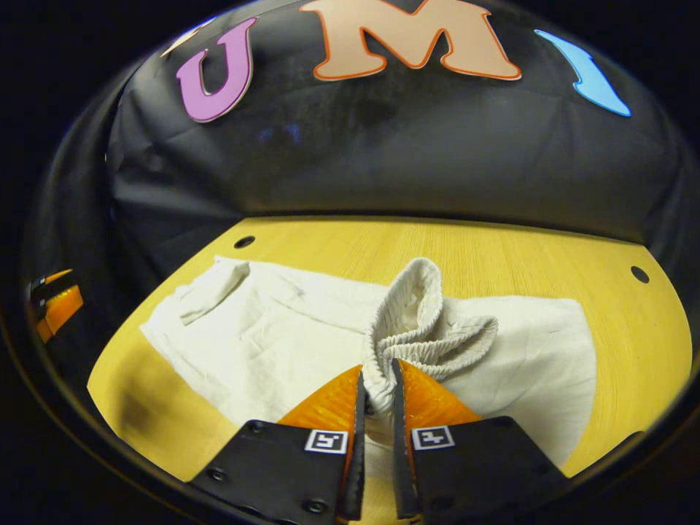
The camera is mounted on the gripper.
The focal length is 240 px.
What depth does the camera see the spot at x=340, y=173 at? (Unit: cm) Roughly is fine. Roughly 42 centimetres from the viewpoint.
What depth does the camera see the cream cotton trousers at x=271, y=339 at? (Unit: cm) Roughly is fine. Roughly 22 centimetres from the viewpoint.
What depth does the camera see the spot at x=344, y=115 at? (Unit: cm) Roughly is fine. Roughly 33 centimetres from the viewpoint.
